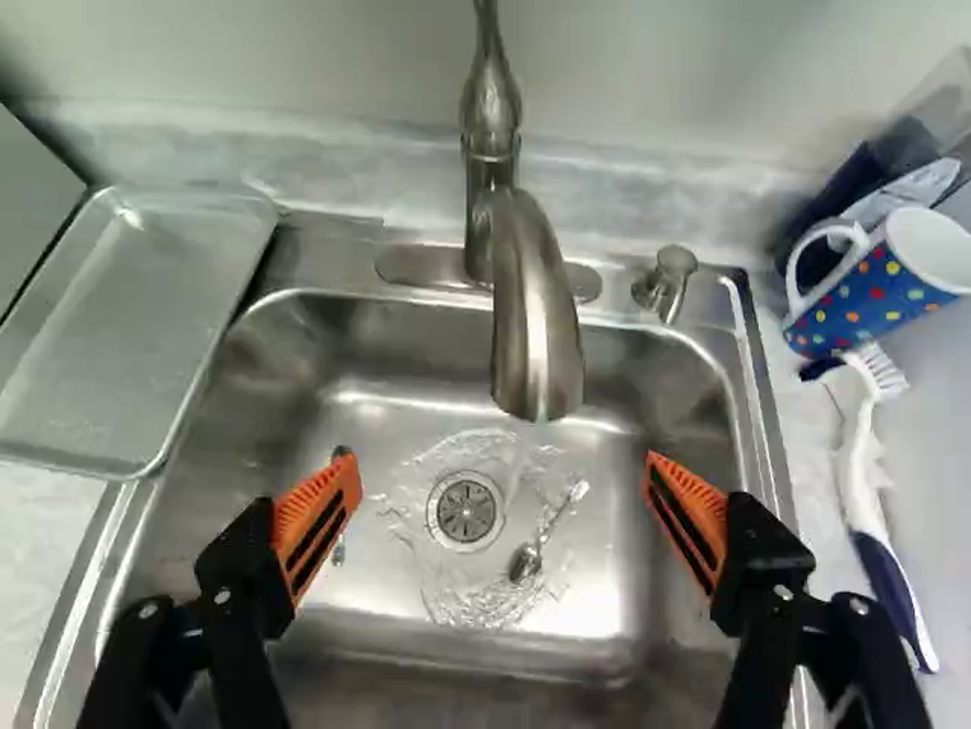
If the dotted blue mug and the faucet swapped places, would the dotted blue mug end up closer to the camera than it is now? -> Yes
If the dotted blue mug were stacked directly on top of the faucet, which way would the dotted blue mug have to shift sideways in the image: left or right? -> Left
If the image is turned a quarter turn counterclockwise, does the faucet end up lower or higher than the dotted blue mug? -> Lower
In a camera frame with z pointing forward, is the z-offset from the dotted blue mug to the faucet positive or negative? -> Negative
